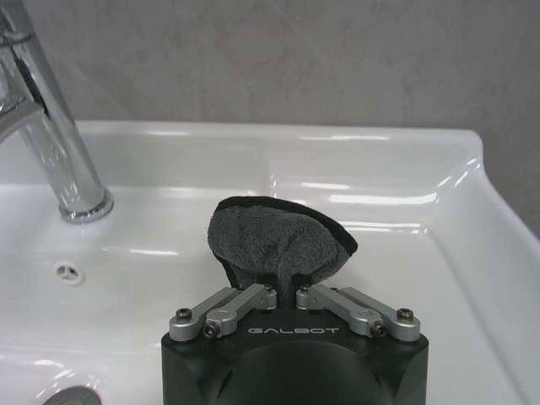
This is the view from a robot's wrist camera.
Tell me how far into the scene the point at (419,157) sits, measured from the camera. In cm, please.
33.5 centimetres
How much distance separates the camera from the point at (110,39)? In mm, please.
298 millimetres
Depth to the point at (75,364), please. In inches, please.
12.6 inches
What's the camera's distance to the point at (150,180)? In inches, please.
14.2 inches
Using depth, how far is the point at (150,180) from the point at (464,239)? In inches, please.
12.5 inches
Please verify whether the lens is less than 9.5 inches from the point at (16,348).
no
